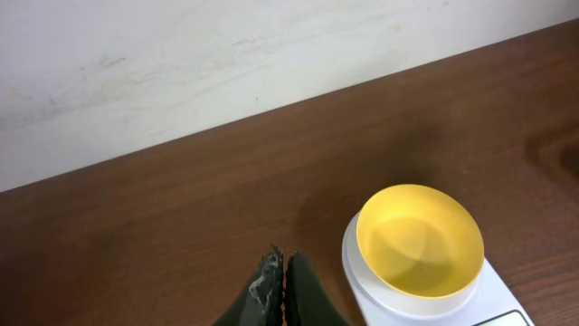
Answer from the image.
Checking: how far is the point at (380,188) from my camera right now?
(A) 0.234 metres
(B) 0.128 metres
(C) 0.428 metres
C

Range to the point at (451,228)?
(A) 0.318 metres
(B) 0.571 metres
A

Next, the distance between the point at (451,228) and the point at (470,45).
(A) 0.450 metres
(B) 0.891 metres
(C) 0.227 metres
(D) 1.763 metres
A

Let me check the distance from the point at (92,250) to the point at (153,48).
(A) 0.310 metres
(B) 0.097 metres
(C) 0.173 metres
A

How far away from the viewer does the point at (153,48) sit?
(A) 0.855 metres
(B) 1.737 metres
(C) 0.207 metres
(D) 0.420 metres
D

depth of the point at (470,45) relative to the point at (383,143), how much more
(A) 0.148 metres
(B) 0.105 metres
B

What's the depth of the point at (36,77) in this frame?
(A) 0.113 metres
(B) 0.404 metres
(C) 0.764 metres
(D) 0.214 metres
B

